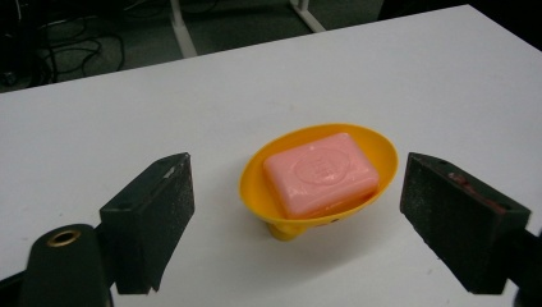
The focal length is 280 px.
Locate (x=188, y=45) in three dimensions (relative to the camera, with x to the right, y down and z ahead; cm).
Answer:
(-43.5, -57.0, 145.4)

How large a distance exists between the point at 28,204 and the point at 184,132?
0.14m

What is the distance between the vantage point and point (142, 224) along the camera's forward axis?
0.206ft

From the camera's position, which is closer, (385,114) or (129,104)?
(129,104)

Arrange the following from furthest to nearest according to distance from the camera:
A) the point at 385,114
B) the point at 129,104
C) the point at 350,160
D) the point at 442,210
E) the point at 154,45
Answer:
the point at 154,45, the point at 385,114, the point at 129,104, the point at 350,160, the point at 442,210

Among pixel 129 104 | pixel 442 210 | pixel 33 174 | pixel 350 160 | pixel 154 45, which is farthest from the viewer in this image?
pixel 154 45

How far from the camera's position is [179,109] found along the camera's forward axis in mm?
300

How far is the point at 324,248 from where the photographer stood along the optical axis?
8.93 inches

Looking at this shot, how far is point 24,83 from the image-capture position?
122.5 centimetres

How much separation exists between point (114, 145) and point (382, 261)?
26.4cm

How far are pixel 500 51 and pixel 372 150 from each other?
353 mm

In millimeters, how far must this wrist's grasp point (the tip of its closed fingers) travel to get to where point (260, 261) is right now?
130

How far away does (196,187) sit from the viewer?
9.81 inches

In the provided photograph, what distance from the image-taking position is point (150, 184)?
0.07 m

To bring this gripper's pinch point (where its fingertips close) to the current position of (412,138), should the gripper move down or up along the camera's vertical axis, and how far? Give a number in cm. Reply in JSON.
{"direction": "up", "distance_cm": 2.4}

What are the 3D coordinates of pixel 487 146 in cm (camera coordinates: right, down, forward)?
(24.0, -0.8, 30.6)

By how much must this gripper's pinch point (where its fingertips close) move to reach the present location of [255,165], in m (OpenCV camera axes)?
(-0.022, 0.001, 0.094)

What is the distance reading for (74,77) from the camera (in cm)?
127.1

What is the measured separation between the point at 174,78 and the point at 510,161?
386 mm

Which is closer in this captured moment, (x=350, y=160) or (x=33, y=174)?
(x=350, y=160)

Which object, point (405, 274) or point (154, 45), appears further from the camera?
point (154, 45)

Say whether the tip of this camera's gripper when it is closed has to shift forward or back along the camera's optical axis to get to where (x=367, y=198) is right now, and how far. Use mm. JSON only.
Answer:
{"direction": "forward", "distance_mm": 91}

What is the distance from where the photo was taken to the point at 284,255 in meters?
0.22

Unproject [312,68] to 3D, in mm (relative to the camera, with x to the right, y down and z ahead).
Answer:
(53, -110, 358)

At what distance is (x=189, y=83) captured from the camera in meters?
0.33

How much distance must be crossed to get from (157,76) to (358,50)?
27.0 cm

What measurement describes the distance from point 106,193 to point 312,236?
0.591ft
